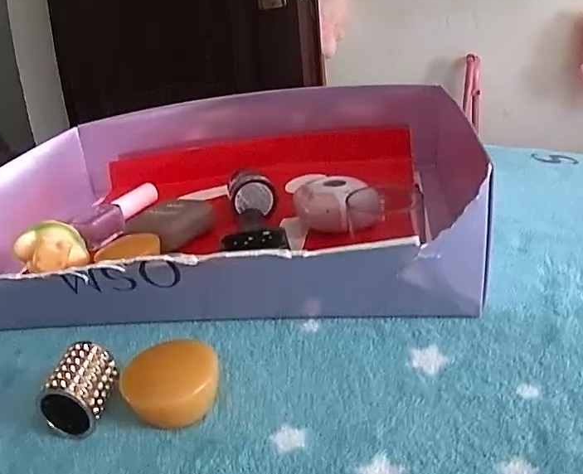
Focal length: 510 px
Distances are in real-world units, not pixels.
point (392, 326) to point (511, 327) dist - 2 in
depth of point (426, 52) - 47 in
depth of point (383, 257) - 7 in
depth of point (452, 277) - 8 in
